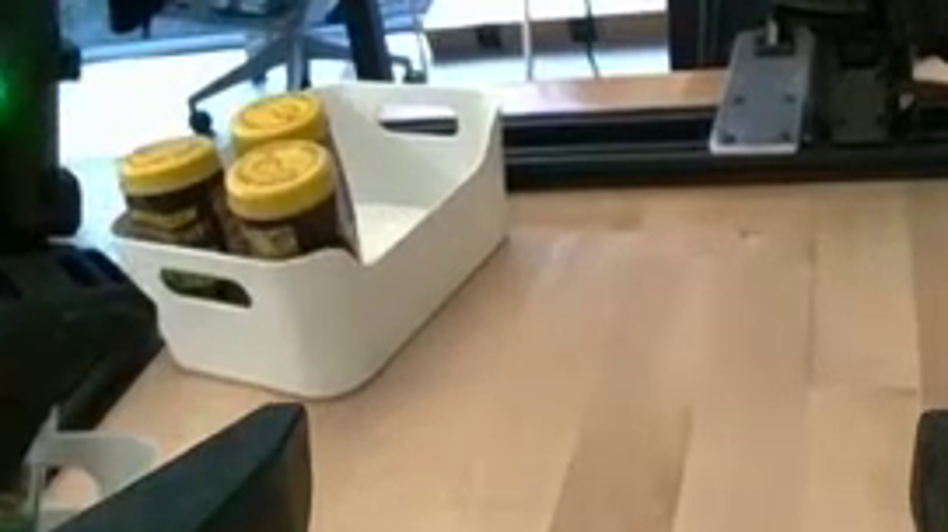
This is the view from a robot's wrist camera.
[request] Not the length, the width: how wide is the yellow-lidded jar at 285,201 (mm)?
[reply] 46 millimetres
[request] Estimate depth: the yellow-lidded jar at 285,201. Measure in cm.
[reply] 49.9 centimetres
